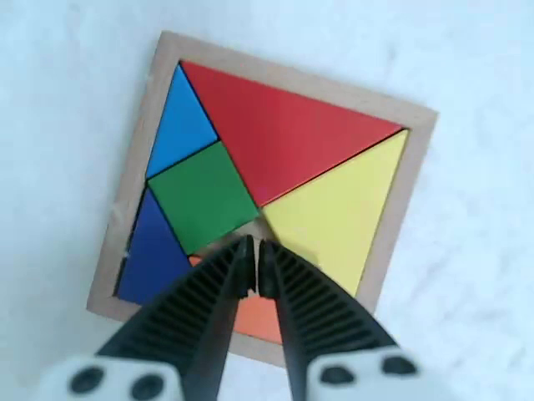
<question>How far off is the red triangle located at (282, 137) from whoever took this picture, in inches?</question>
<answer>That's 6.1 in.</answer>
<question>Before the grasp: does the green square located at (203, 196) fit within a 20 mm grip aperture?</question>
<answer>no</answer>
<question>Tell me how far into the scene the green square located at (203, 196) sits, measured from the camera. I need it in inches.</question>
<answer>Its depth is about 6.1 in.</answer>
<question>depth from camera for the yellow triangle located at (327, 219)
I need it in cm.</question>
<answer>Approximately 15.7 cm.</answer>
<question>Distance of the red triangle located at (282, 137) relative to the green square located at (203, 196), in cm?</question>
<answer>Around 4.1 cm, point to point.</answer>
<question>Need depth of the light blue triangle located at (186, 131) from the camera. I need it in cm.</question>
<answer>It's roughly 15.5 cm from the lens.</answer>
